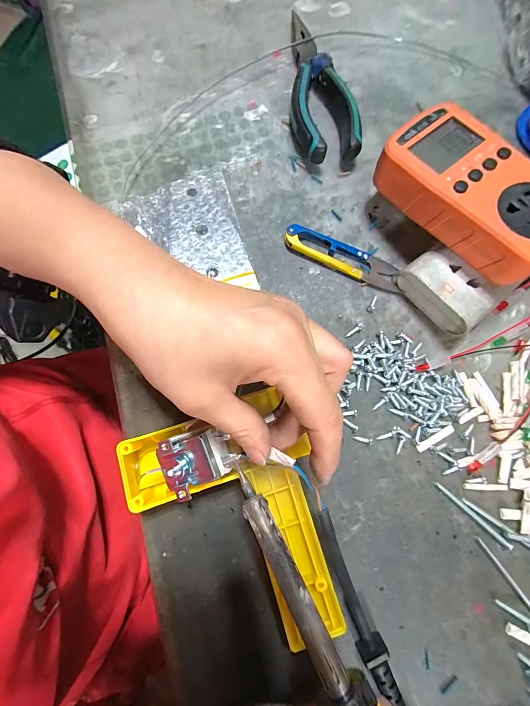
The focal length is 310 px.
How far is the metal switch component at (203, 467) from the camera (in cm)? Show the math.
Opposite edges: (164, 478), (229, 438)
True size ≈ 4.4 cm
Size in the image = √((229 - 164)² + (478 - 438)²) = 76 px
Distance from the camera = focal length · true size / size in the image = 310 · 4.4 / 76 = 17.9 cm
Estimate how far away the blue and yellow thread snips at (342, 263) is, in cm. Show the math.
Opposite edges: (284, 239), (399, 287)
True size ≈ 9.8 cm
Size in the image = √((399 - 284)² + (287 - 239)²) = 125 px
Distance from the camera = focal length · true size / size in the image = 310 · 9.8 / 125 = 24.3 cm
